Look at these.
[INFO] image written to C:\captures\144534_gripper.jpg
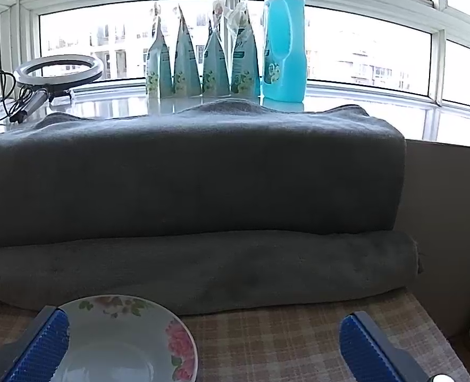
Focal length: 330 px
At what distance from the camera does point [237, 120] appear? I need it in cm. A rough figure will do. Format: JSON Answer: {"answer_cm": 36}
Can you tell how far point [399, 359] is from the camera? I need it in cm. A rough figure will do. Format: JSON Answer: {"answer_cm": 7}
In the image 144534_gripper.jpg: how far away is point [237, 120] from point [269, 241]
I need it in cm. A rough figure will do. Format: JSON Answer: {"answer_cm": 14}
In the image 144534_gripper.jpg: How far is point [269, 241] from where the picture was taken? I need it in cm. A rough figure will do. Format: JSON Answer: {"answer_cm": 37}
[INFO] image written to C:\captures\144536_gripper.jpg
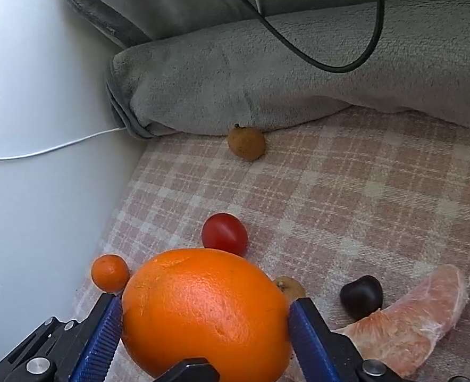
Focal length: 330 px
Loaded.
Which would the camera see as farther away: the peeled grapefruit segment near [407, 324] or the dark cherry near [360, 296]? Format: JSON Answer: {"answer": "dark cherry"}
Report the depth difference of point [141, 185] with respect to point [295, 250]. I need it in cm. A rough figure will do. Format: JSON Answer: {"answer_cm": 14}
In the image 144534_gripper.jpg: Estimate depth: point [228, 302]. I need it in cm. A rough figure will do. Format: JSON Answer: {"answer_cm": 35}
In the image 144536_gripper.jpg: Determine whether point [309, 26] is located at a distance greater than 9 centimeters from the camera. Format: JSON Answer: {"answer": true}
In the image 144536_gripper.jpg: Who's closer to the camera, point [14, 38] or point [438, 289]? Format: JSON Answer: {"answer": "point [438, 289]"}
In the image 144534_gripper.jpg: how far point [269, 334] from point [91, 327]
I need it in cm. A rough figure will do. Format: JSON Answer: {"answer_cm": 19}
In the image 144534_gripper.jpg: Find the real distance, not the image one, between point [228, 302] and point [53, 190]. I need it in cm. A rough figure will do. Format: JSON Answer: {"answer_cm": 24}
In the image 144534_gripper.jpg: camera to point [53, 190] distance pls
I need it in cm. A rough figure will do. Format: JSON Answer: {"answer_cm": 33}
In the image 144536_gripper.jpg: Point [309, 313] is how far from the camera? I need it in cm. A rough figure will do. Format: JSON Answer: {"answer_cm": 11}
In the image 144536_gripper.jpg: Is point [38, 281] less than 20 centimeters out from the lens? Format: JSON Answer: {"answer": false}
